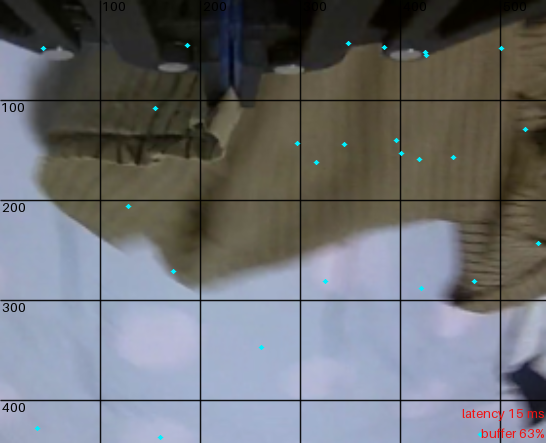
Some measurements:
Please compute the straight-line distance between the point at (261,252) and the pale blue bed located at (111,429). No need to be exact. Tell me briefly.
Looks like 27 cm.

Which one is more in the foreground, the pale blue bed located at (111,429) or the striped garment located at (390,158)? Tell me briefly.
The striped garment is closer.

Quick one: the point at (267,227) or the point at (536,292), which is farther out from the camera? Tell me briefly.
The point at (536,292) is farther.

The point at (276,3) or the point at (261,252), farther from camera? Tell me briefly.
The point at (261,252) is more distant.

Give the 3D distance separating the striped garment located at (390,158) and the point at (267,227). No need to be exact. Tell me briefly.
My estimate is 10 cm.

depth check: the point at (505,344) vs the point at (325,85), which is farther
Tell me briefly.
The point at (505,344) is farther.

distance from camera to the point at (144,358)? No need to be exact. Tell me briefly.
Roughly 45 cm from the viewpoint.

